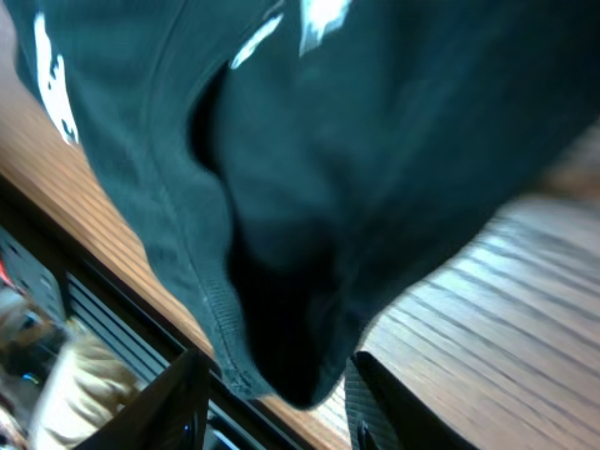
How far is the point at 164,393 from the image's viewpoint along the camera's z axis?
6.8cm

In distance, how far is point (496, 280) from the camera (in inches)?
4.66

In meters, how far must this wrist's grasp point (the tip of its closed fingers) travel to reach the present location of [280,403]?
0.146

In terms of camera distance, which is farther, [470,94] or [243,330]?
[243,330]

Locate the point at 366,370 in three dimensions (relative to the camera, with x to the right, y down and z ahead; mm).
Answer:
(13, 29, 81)

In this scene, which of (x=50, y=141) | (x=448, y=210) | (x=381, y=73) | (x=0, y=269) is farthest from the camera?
(x=0, y=269)

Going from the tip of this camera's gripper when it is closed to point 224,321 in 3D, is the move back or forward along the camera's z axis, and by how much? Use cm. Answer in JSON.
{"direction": "forward", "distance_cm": 1.8}

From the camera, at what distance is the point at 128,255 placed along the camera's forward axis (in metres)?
0.240

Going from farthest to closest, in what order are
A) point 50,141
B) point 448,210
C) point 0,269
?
1. point 0,269
2. point 50,141
3. point 448,210

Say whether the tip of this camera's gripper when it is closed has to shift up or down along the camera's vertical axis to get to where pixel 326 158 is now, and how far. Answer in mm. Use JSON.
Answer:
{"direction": "up", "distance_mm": 50}

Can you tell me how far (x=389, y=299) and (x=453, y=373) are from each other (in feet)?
0.162

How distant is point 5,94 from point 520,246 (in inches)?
10.71

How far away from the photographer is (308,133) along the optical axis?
91 mm

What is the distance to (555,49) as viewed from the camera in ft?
0.260

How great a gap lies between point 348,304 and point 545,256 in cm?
5.2

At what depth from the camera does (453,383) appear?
0.147m

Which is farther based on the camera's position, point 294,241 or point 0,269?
point 0,269

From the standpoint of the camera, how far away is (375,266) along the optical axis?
11.0cm

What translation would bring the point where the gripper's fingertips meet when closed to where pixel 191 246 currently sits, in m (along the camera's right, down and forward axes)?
(-0.024, -0.028, 0.016)

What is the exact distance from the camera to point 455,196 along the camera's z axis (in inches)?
3.89

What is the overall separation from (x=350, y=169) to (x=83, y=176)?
7.33 inches

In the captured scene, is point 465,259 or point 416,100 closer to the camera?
point 416,100

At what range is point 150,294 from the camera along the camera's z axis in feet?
0.807

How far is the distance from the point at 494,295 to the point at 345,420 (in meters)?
0.113

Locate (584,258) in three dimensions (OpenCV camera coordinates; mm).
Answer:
(69, 8, 103)

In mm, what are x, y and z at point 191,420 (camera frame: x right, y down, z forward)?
(-22, 40, 82)

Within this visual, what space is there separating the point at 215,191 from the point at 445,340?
3.64 inches
